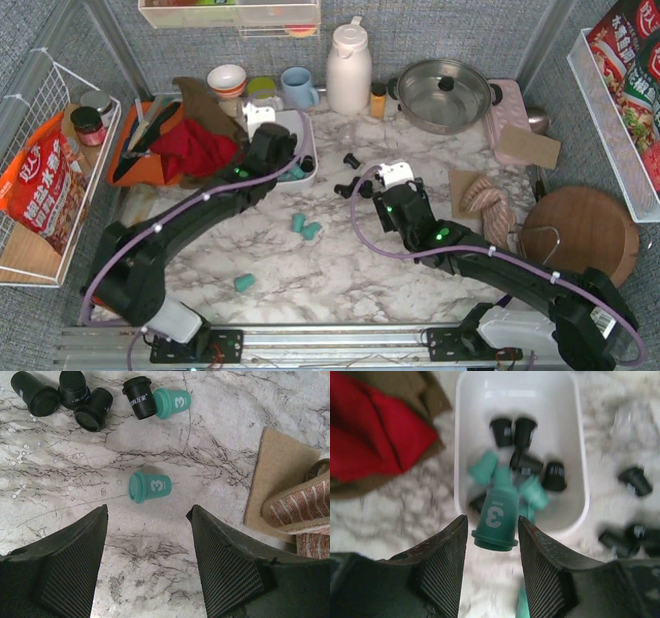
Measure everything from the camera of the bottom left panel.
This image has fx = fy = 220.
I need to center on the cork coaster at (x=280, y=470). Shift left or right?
Right
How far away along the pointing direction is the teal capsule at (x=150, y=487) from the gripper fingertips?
6.7 centimetres
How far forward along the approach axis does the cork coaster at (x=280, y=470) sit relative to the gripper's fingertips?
13.3 centimetres
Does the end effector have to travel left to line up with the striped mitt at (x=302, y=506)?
No
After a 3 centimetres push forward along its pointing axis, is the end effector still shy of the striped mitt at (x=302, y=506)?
Yes
